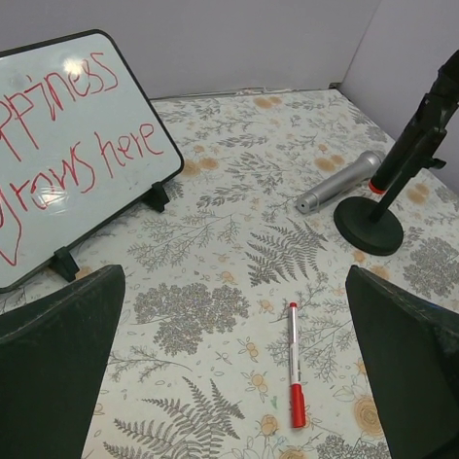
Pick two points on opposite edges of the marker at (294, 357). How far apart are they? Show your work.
Physical size ≈ 13.8 cm
Opposite edges: (291, 302), (299, 427)
Size in pixels = √((299 − 291)² + (427 − 302)²) = 125 px
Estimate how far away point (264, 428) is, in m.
0.366
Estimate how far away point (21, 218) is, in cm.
38.5
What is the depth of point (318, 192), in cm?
59.4
